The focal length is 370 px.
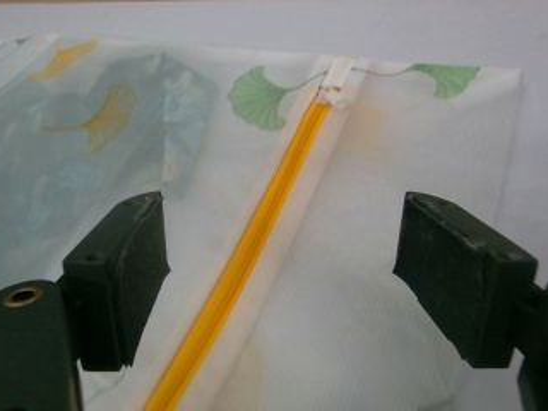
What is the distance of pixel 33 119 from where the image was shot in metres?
0.226

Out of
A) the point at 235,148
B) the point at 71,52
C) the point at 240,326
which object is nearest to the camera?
the point at 240,326

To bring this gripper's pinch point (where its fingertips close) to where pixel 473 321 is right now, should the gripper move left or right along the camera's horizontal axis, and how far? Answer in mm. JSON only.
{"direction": "right", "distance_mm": 35}

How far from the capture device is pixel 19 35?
370 millimetres

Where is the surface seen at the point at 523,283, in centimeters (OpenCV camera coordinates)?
(4.6, 1.4, 7.0)

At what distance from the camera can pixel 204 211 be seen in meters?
0.176

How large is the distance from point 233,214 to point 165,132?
0.063 metres

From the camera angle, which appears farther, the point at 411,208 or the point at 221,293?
the point at 221,293

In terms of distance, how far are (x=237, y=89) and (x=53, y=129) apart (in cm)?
11.1

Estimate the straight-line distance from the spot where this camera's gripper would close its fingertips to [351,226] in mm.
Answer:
51

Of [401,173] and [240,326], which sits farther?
[401,173]

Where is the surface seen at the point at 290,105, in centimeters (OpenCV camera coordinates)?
(0.9, -5.5, 20.3)

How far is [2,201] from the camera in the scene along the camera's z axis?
0.192 meters

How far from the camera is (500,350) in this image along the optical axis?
0.074m

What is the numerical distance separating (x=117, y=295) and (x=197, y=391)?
7.9cm

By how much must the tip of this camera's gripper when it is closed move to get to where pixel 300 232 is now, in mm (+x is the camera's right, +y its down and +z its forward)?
(6, 5, 47)

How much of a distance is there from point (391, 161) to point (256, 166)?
64 millimetres

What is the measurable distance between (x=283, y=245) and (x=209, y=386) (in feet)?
0.199

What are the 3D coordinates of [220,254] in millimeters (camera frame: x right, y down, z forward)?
(-24, 21, 162)

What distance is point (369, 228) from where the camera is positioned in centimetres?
15.3

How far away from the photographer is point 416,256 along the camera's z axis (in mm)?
94

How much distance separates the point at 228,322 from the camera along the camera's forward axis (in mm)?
144

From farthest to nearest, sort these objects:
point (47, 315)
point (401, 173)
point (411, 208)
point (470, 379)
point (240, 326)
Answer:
point (401, 173), point (240, 326), point (470, 379), point (411, 208), point (47, 315)

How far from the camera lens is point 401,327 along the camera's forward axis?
130 mm

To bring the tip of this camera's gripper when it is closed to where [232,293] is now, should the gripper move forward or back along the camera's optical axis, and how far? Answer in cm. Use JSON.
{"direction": "forward", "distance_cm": 3.8}

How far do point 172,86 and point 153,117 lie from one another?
0.028 metres

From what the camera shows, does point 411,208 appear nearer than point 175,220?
Yes
